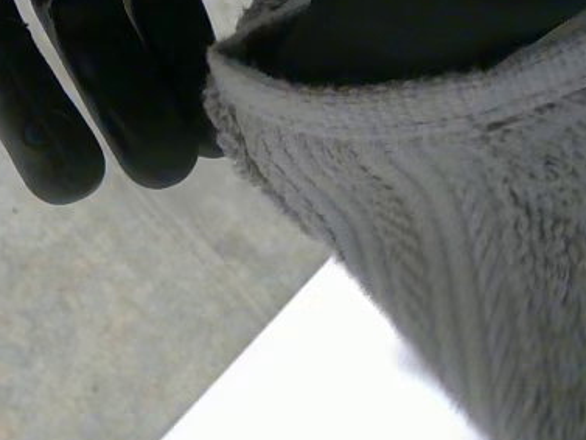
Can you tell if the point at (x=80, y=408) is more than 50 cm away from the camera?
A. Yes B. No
A. Yes
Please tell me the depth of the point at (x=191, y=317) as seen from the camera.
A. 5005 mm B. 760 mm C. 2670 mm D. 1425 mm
B. 760 mm
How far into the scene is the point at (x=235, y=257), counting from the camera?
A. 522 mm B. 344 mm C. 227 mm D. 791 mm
D. 791 mm
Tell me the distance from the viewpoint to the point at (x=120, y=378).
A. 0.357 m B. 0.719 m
B. 0.719 m
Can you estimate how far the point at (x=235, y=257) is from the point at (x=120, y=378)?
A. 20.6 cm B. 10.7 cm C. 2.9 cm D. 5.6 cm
A. 20.6 cm
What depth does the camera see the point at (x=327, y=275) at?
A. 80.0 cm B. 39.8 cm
A. 80.0 cm
